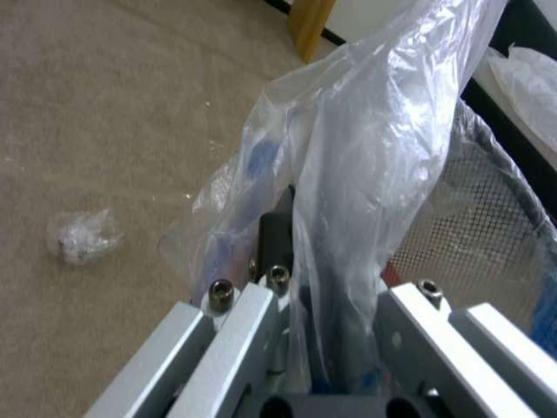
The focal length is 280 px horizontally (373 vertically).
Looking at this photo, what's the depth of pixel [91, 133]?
Maybe 0.629 metres.
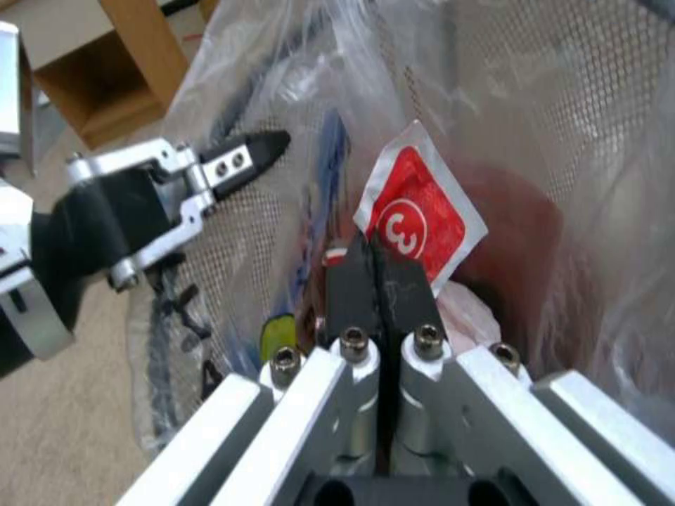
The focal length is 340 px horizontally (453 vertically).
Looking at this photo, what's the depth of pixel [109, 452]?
Maybe 0.647 metres.
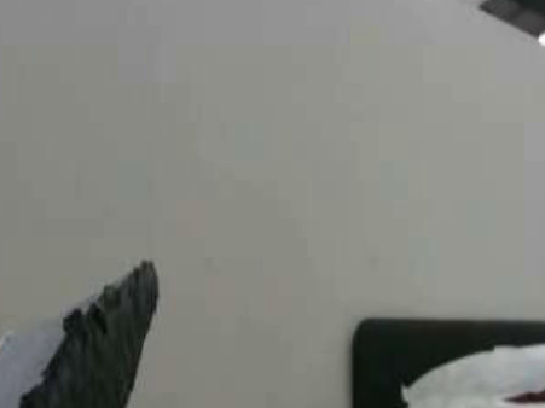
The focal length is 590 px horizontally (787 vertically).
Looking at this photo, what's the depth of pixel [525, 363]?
Maybe 2.129 metres.
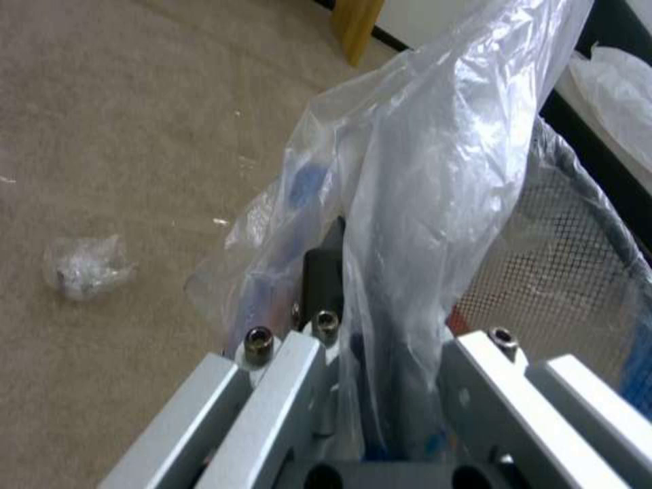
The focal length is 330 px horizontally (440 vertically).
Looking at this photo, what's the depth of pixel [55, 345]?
Maybe 0.429 metres.
